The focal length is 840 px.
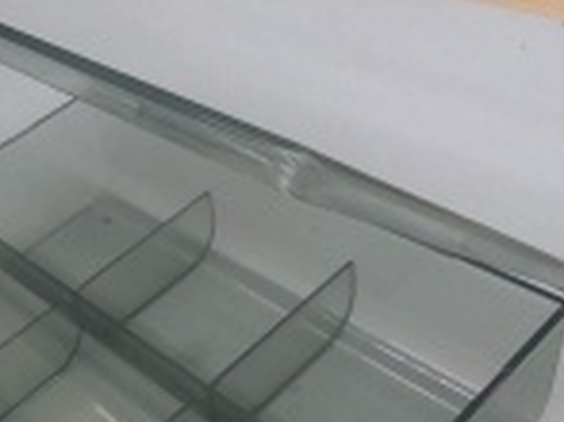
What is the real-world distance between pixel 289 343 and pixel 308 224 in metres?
0.04

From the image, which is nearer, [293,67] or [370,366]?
[370,366]

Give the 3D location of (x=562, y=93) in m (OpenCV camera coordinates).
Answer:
(0.103, -0.044, 0.346)

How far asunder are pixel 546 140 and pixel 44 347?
0.639ft

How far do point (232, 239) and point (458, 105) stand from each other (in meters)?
0.12

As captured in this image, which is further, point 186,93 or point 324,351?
point 186,93

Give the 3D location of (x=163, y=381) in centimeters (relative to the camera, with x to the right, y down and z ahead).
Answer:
(-3.4, 4.9, 23.6)

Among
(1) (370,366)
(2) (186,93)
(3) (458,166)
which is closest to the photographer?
(1) (370,366)

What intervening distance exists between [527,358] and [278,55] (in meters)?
0.23

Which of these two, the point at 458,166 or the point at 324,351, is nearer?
the point at 324,351

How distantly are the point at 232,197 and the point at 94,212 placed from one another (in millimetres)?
68

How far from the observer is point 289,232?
0.27 m

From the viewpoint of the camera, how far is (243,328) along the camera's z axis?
0.869 ft

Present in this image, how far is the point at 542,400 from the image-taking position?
0.22m

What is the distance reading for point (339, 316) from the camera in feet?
0.83

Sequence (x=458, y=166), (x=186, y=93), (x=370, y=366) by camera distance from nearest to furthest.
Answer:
1. (x=370, y=366)
2. (x=458, y=166)
3. (x=186, y=93)

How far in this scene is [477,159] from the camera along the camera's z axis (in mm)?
320

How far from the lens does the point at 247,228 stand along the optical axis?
0.28 m

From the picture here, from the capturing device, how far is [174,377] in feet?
0.75

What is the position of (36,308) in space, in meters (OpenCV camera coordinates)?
(-0.084, 0.033, 0.276)

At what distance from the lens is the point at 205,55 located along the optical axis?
1.322ft

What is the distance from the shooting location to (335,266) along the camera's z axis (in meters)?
0.26

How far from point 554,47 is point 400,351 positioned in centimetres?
17.8
